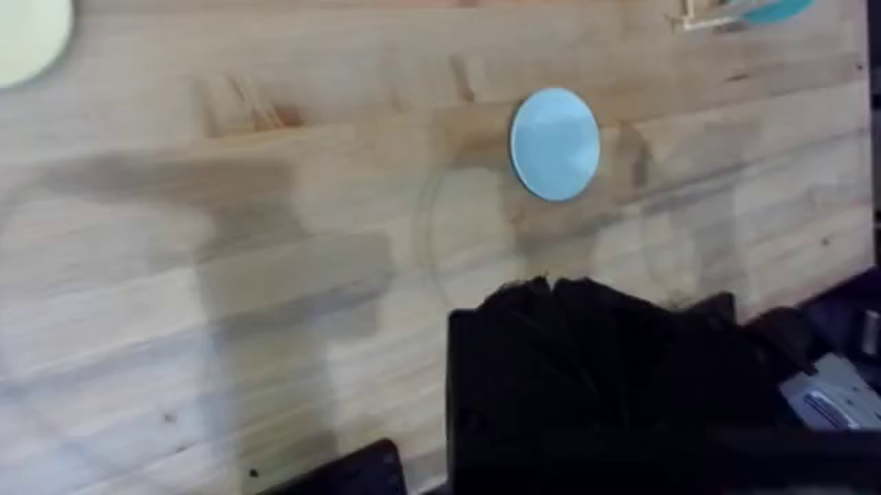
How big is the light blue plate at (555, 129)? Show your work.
Actual size ≈ 11.3 cm
Edges: (554, 88), (554, 200)
Apparent size = 200 - 88 = 112 px
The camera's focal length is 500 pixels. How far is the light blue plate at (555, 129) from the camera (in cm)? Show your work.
Distance from the camera = focal length · actual size / apparent size = 500 · 11.3 / 112 = 50.4 cm
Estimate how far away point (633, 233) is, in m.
0.58
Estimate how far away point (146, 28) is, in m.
0.35
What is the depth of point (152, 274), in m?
0.36
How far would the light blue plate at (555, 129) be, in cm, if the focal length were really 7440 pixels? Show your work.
Distance from the camera = focal length · actual size / apparent size = 7440 · 11.3 / 112 = 750.6 cm
